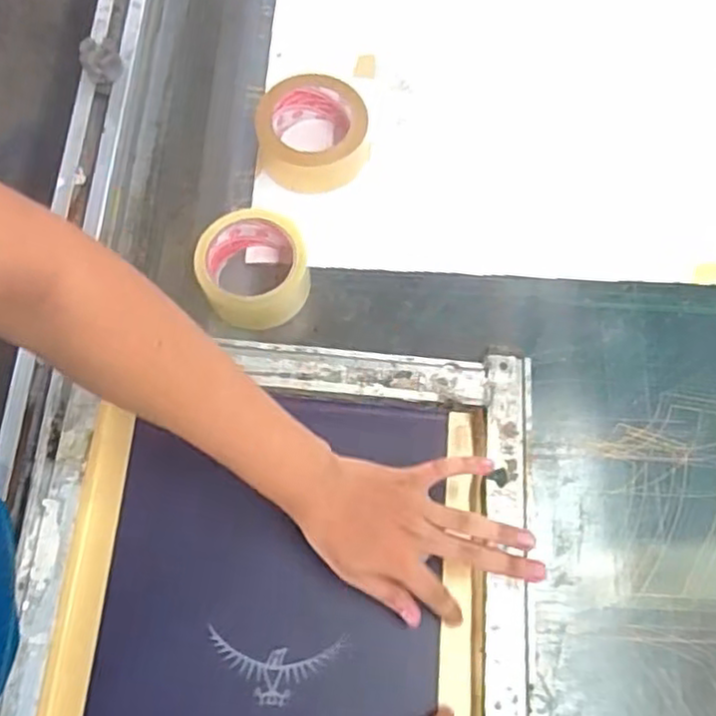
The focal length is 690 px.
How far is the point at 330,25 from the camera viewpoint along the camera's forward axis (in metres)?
0.76

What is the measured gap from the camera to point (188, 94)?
730 mm

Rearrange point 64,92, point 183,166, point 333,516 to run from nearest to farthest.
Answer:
1. point 333,516
2. point 183,166
3. point 64,92

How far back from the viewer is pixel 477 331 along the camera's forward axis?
640 millimetres

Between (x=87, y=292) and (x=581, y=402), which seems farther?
(x=581, y=402)

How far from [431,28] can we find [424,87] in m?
0.07

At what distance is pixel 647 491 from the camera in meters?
0.59

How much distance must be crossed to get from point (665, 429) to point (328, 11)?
55.7 cm

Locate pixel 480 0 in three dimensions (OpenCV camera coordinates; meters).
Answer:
(0.136, -0.399, 0.776)

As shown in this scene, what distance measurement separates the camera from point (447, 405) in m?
0.60

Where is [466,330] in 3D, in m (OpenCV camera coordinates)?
(0.100, -0.025, 0.642)

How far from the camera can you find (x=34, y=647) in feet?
1.65

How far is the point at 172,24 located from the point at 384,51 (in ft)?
0.78

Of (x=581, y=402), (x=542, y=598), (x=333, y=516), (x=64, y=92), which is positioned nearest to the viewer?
(x=333, y=516)

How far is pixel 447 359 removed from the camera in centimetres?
60.5

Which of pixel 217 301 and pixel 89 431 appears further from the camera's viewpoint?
pixel 217 301

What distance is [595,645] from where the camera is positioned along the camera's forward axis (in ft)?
1.81

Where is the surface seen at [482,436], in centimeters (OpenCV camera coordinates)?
(10.9, 6.9, 61.0)

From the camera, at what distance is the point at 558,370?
62.9 centimetres

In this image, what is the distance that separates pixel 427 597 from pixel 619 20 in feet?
2.19

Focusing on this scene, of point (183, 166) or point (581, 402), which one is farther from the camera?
point (183, 166)

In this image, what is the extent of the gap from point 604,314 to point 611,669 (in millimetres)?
304

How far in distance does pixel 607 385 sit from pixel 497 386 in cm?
10.9
